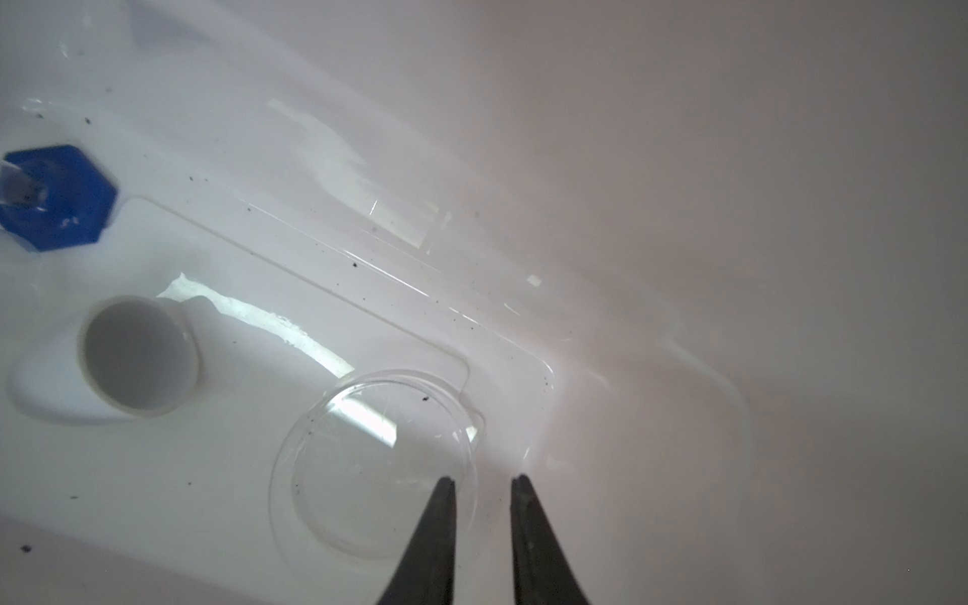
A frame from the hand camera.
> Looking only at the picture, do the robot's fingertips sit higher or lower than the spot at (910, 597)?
higher
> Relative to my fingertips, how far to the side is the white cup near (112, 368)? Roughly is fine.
16 centimetres left
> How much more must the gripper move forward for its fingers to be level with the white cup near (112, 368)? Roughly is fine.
6 centimetres
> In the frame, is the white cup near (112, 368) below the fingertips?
no
